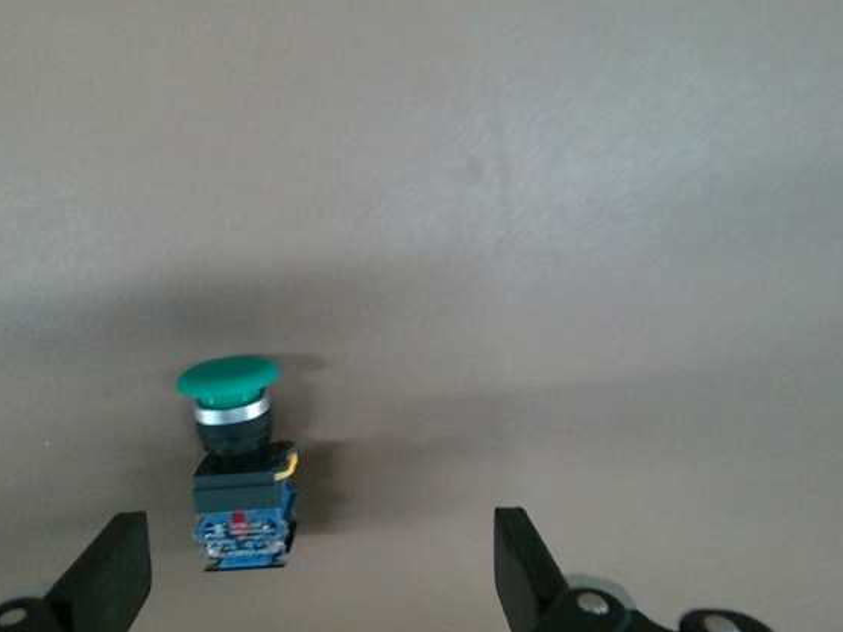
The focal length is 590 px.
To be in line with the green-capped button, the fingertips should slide 0.039 metres to the left.
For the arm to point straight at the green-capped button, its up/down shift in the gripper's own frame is 0.025 metres up.
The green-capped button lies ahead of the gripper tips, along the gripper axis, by 0.055 metres.
